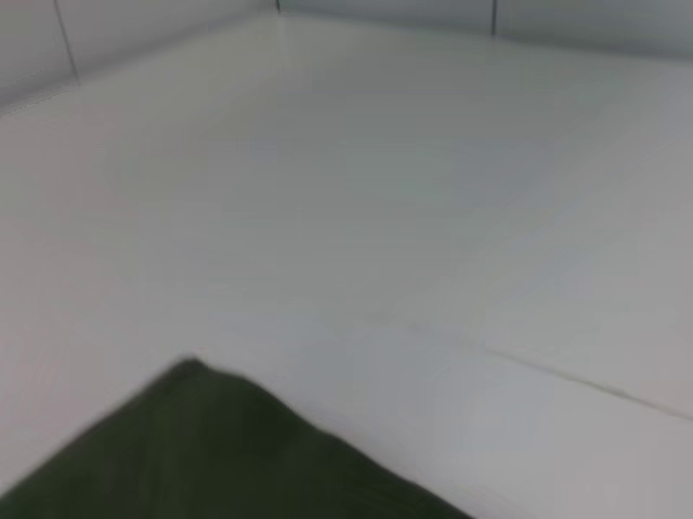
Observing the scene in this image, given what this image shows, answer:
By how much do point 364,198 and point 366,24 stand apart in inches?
21.89

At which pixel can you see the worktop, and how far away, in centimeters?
(432,216), 49.9 centimeters

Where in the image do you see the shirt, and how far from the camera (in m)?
(217, 454), 0.312 m

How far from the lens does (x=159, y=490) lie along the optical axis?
0.965ft

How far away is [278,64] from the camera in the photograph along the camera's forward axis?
879 mm

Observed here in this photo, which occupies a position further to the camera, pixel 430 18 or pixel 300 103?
pixel 430 18

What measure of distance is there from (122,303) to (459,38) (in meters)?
0.653

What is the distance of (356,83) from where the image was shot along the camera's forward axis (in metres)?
0.790

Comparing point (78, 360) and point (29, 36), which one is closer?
point (78, 360)

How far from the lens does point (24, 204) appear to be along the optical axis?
0.561m

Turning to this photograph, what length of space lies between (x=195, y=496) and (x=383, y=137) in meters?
0.429

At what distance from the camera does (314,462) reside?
303mm

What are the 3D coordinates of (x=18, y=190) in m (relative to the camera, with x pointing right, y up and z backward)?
(-0.296, 0.064, -0.588)

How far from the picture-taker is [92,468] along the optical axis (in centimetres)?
30.5

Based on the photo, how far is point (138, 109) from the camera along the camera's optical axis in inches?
29.74

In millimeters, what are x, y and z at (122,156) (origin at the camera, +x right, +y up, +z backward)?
(-222, 103, -641)

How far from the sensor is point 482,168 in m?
0.567

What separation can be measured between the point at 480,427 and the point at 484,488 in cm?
3.6

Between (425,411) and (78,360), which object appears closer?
(425,411)
